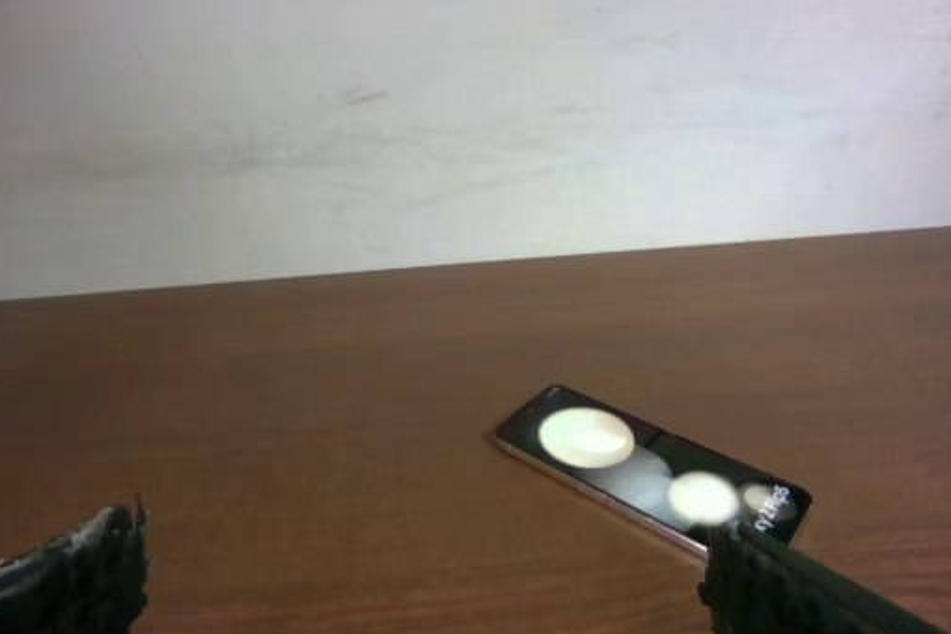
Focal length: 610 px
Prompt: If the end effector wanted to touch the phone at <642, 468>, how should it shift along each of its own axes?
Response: 0.116m right, 0.145m down, 0.204m forward

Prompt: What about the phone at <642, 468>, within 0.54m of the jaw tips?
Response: yes

